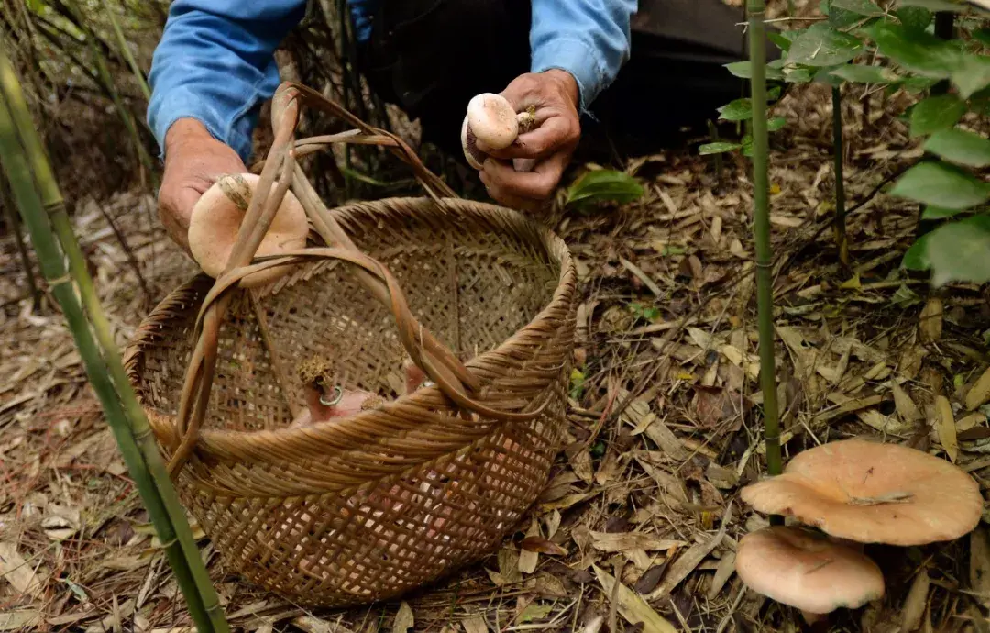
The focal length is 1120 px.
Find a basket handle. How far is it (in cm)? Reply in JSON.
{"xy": [332, 237], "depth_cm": 81.2}
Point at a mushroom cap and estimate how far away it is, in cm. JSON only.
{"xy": [874, 494], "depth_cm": 77.1}
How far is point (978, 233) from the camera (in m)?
0.68
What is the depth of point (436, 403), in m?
0.81
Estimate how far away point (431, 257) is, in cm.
114.9
